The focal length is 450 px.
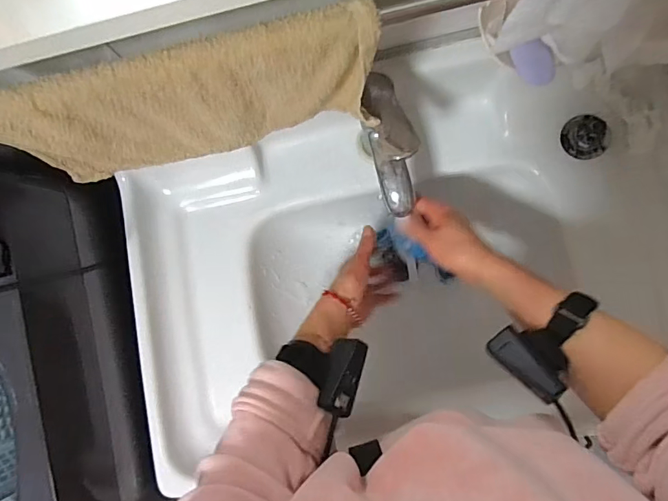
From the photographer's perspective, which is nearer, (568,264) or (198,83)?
(198,83)

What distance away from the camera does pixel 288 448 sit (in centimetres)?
38.9

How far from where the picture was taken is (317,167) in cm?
65.2

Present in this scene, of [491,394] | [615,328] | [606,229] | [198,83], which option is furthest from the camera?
[491,394]

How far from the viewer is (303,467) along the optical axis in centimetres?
39.3

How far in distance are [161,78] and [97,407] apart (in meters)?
0.435

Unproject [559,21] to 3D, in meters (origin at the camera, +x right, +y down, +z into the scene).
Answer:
(0.164, -0.167, 0.328)

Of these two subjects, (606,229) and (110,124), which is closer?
(110,124)

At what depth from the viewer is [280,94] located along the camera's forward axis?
1.257ft

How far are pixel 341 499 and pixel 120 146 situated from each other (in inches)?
13.99

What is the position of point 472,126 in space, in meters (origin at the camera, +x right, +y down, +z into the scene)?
(0.189, -0.170, 0.617)

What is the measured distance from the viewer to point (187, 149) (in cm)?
45.8

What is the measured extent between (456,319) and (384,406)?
16.4cm

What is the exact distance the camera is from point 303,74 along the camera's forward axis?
0.351m

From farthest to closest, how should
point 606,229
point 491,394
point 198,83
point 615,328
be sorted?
1. point 491,394
2. point 606,229
3. point 615,328
4. point 198,83

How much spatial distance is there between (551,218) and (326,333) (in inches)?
13.11

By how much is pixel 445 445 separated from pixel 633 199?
0.392m

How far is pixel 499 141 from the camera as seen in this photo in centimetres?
60.9

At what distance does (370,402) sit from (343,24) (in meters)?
0.495

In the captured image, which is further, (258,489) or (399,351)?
(399,351)

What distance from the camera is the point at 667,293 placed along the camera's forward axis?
51.8 centimetres

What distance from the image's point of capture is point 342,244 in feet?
2.379

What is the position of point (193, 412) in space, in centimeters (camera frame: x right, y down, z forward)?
(-19.0, 21.7, 60.4)
